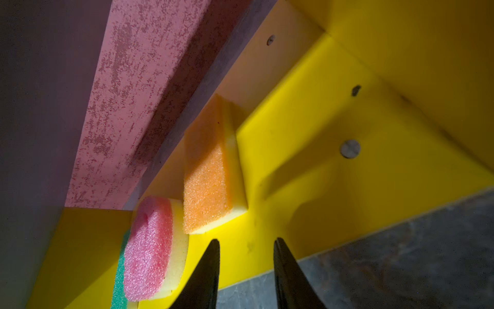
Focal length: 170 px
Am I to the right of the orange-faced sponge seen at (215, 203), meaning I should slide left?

yep

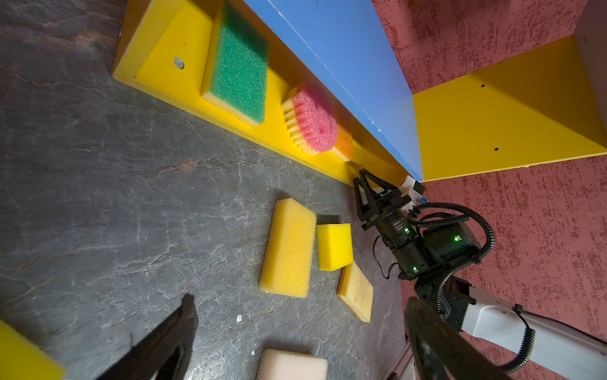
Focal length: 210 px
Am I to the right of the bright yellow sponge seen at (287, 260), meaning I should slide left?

yep

